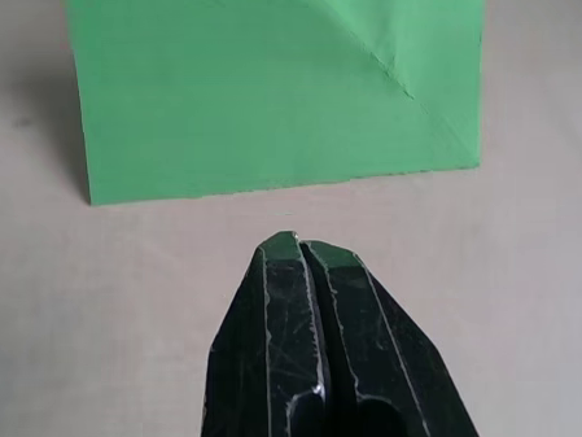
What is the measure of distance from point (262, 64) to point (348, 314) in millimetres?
115

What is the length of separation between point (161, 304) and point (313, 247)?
0.247 feet

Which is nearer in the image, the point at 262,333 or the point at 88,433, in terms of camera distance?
the point at 262,333

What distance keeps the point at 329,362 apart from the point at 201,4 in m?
0.126

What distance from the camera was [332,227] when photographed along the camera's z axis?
0.574 feet

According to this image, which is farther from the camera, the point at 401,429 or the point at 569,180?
the point at 569,180

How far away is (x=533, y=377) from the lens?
164 mm

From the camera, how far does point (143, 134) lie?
161mm

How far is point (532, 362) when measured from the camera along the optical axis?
0.547 ft

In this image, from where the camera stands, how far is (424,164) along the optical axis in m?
0.193

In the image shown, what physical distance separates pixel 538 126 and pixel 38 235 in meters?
0.199

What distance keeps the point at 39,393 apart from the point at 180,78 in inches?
3.90

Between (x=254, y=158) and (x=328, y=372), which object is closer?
(x=328, y=372)

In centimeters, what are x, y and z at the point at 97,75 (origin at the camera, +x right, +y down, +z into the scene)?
(-6.0, -4.4, 15.2)

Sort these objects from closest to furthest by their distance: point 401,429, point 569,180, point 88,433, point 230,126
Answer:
1. point 401,429
2. point 88,433
3. point 230,126
4. point 569,180

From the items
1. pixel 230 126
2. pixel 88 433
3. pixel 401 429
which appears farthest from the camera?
pixel 230 126

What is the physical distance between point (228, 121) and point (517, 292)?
115 millimetres

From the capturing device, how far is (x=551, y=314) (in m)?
0.177

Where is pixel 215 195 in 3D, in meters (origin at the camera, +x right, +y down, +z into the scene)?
(-0.025, -0.008, 0.171)

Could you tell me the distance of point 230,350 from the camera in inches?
2.64

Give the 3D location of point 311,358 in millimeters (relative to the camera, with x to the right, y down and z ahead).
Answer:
(3, 17, 64)

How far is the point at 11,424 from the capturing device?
12.4 centimetres

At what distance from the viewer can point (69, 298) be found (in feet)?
0.466
